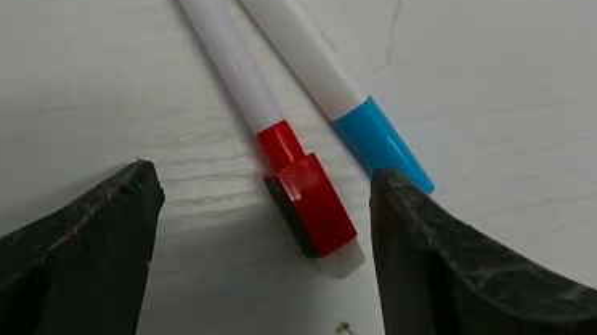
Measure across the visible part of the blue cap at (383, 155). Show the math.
Actual size ≈ 1.3 cm
Endpoints: (364, 169), (403, 142)
Size in the image = √((403 - 364)² + (169 - 142)²) = 47 px
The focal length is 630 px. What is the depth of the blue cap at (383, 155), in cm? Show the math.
Distance from the camera = focal length · actual size / size in the image = 630 · 1.3 / 47 = 17.4 cm
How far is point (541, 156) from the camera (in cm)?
18.8
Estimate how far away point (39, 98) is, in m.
0.149
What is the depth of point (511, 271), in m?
0.084
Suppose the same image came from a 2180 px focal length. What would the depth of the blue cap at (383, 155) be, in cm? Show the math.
Distance from the camera = focal length · actual size / size in the image = 2180 · 1.3 / 47 = 60.3 cm
